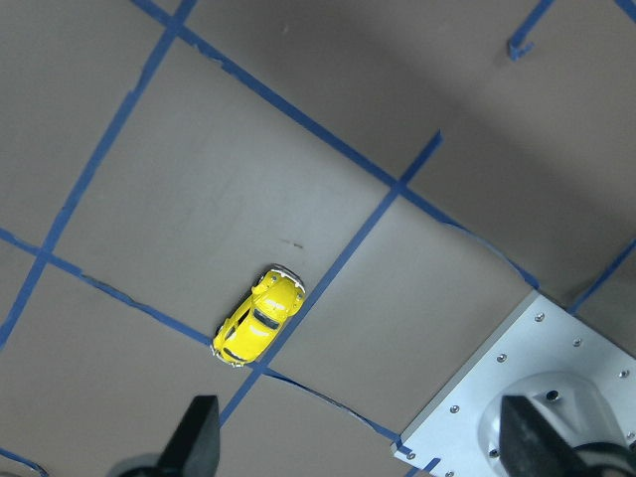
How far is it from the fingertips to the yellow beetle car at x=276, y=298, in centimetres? 28.2
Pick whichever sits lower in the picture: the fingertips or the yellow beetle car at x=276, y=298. the fingertips
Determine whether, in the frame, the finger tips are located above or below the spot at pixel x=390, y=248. below
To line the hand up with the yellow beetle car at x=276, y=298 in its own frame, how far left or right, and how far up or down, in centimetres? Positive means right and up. -5.5, -2.7
